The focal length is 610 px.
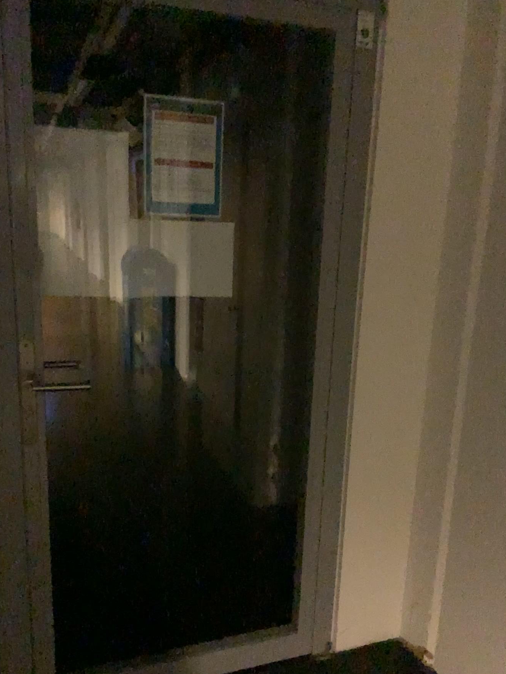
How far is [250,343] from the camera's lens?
10.3 ft

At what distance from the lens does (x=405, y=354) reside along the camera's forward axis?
193 cm

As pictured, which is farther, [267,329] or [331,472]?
[267,329]

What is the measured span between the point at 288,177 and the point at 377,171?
1.06 metres

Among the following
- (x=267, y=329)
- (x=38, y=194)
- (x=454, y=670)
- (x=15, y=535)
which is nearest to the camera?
(x=38, y=194)

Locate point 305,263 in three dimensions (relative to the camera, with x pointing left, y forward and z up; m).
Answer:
(-0.24, 2.83, 0.34)

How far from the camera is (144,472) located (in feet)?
11.3

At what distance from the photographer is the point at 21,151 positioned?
149cm

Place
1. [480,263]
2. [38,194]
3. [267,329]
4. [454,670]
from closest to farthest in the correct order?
1. [38,194]
2. [480,263]
3. [454,670]
4. [267,329]

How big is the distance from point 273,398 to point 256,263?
65 cm

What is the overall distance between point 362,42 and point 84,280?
100 centimetres

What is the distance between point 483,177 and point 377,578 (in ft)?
4.47

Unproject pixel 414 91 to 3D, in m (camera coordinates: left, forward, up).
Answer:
(-0.46, 1.74, 0.70)

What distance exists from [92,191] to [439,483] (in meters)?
1.37

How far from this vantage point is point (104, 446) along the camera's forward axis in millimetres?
3804

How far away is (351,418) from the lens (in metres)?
1.92

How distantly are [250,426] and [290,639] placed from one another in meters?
1.28

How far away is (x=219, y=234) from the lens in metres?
1.71

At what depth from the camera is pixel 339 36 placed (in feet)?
5.60

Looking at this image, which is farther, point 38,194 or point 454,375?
point 454,375

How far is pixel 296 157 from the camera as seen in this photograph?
9.19 ft

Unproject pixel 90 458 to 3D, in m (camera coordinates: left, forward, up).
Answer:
(0.97, 3.66, -0.72)

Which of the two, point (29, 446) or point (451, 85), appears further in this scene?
point (451, 85)
